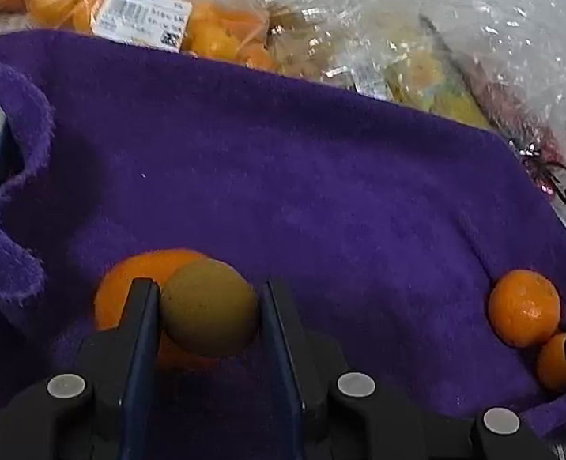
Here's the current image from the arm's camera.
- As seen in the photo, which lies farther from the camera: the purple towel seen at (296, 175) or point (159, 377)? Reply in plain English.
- Looks like the purple towel seen at (296, 175).
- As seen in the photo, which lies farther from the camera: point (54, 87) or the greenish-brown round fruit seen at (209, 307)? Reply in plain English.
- Looks like point (54, 87).
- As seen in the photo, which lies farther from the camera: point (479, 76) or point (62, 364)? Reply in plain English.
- Looks like point (479, 76).
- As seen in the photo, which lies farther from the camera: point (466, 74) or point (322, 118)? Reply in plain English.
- Looks like point (466, 74).
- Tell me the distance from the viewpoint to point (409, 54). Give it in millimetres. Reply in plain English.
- 331 mm, roughly.
